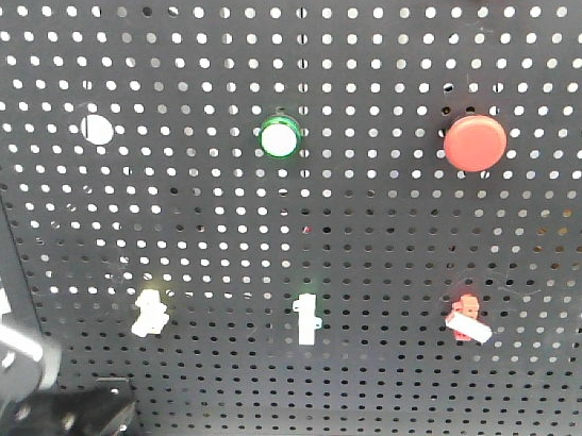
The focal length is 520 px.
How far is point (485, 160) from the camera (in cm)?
33.8
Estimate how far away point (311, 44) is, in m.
0.33
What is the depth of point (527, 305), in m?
0.42
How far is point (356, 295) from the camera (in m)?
0.42
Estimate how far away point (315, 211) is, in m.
0.39
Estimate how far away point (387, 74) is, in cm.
33.9
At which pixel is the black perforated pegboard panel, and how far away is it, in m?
(255, 180), 0.375 m
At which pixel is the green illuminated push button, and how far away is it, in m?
(280, 136), 0.346 m
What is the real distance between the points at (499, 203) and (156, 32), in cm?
26.2
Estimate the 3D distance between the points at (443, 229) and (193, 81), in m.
0.21
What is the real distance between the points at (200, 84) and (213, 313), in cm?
19.4
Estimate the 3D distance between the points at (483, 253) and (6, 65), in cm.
36.0
